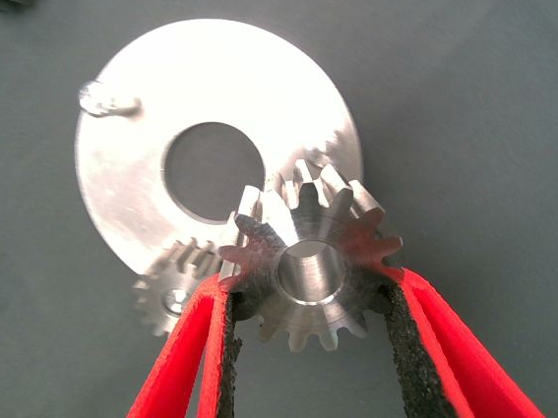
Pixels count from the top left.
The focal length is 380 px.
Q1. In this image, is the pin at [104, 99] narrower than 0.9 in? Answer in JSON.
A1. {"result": true}

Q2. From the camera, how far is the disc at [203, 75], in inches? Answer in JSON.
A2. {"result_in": 6.5}

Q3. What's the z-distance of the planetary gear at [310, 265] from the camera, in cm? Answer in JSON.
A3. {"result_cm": 9.3}

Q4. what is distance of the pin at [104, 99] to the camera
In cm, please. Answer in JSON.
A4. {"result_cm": 14.7}

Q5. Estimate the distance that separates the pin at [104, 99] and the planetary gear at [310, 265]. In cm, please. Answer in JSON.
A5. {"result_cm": 10.6}

